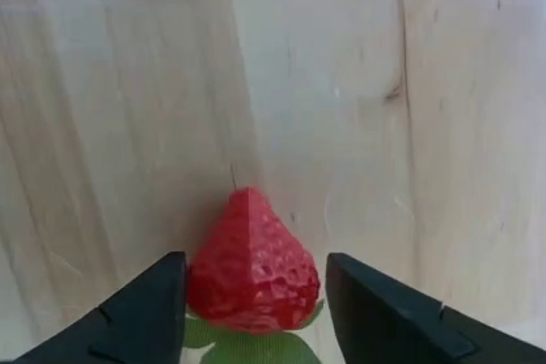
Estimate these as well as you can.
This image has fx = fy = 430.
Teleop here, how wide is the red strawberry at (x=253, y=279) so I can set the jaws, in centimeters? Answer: 3.0
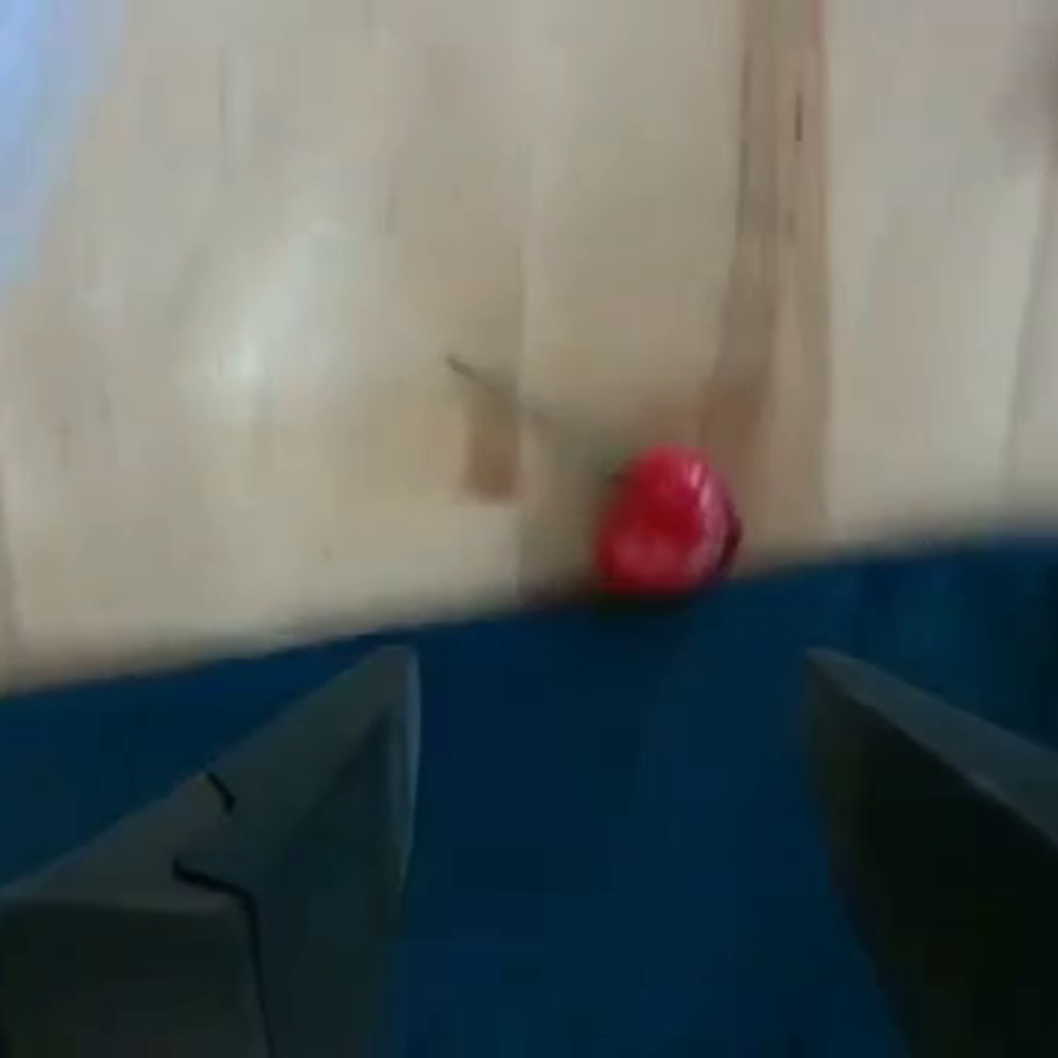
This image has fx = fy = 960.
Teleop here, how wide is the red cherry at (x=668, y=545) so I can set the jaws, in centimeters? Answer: 2.4
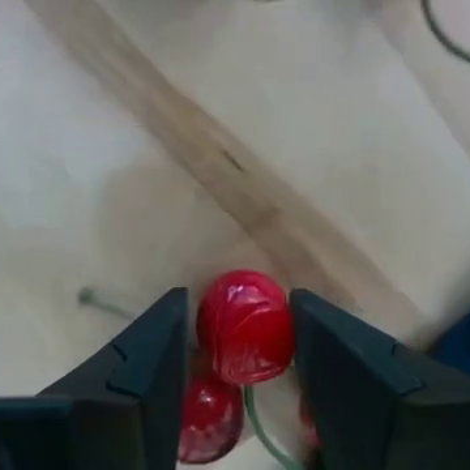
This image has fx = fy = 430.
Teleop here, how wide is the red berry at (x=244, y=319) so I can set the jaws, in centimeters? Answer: 2.2
